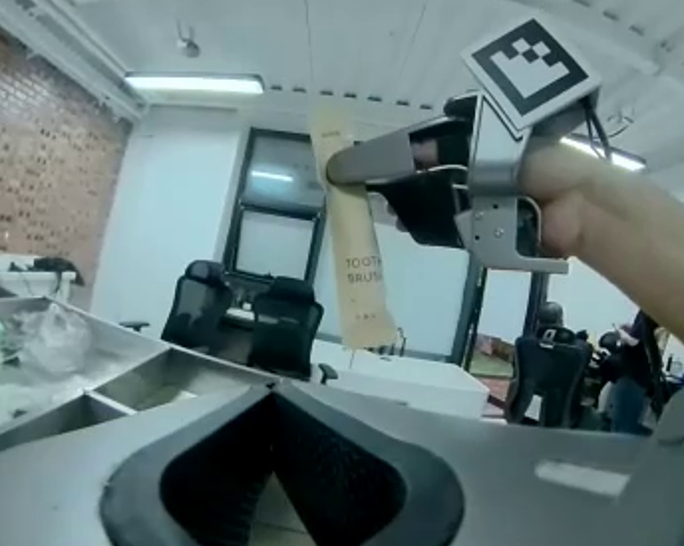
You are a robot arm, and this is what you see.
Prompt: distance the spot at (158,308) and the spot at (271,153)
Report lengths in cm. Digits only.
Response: 200.6

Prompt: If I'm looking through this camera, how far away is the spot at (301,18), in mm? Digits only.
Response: 1563

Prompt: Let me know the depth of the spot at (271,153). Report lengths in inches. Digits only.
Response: 115.2

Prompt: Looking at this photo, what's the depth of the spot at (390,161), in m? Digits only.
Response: 0.205

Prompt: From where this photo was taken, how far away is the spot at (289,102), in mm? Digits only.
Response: 2537

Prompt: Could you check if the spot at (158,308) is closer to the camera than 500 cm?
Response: Yes

